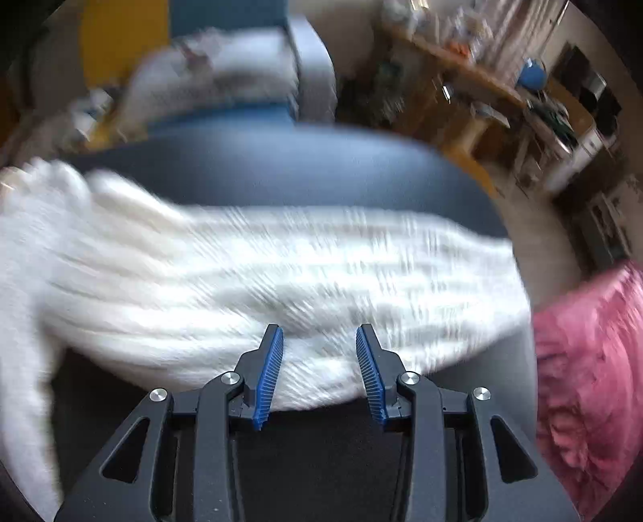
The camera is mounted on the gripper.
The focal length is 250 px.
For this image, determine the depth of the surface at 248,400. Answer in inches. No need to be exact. 3 in
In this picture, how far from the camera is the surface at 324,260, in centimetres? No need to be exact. 17 cm
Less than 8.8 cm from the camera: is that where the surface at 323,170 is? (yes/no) no
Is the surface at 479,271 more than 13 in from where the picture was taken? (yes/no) no
